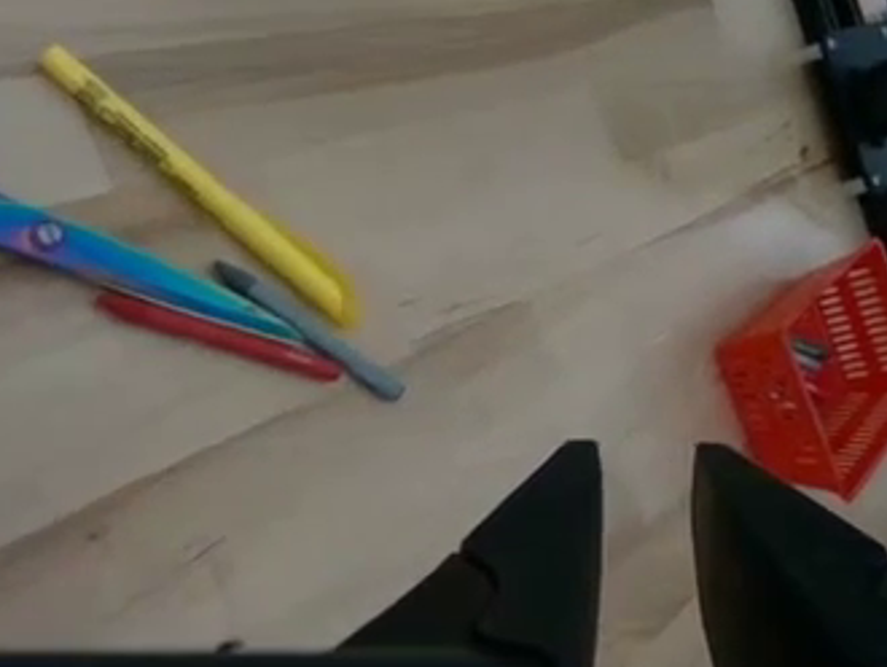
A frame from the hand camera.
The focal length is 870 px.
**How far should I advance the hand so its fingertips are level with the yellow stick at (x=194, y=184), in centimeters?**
Approx. 20.9 cm.

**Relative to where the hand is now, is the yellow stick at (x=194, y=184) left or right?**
From what I can see, left.

